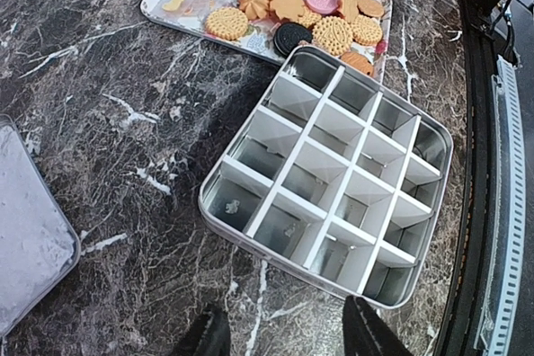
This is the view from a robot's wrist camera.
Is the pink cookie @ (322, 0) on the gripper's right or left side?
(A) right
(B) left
A
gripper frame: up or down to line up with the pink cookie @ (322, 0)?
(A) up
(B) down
A
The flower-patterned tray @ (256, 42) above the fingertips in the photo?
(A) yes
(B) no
A
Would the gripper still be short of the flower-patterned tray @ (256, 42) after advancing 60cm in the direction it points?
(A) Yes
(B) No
B
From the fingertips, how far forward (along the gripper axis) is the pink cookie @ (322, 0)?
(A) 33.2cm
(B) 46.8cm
A
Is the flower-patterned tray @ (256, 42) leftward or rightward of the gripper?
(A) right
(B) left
B
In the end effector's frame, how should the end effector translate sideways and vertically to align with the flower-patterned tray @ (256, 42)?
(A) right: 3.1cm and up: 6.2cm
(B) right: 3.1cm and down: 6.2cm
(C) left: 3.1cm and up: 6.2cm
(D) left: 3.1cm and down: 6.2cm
C
